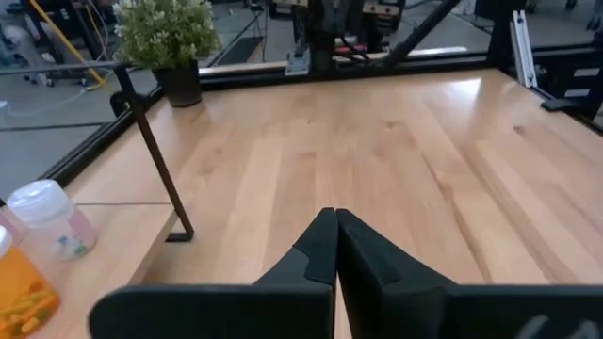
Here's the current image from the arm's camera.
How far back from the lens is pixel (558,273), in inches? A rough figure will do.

10 in

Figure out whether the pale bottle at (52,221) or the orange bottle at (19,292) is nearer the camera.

the orange bottle

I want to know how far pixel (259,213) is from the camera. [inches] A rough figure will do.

13 in

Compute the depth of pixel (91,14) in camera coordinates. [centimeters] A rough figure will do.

371 cm

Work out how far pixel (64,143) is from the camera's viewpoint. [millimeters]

2430 mm

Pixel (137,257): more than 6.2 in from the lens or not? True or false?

true

